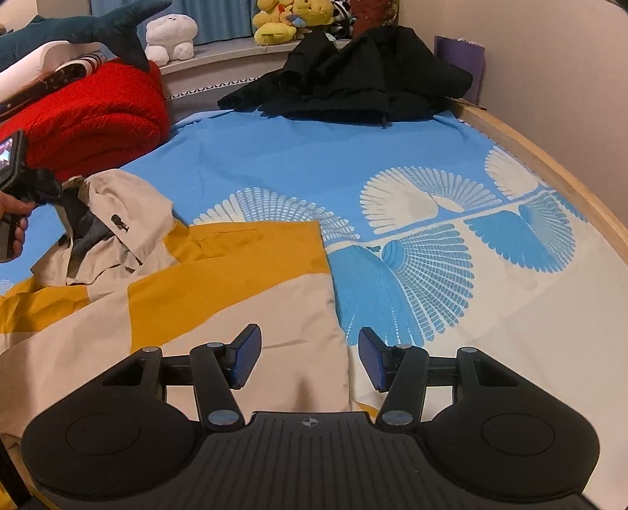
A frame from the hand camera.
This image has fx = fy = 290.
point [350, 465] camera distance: 43 millimetres
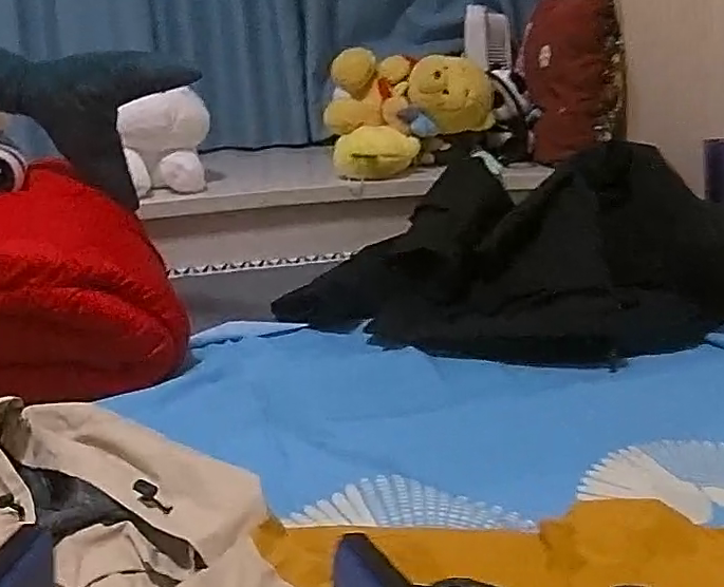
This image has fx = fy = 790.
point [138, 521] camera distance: 609 millimetres
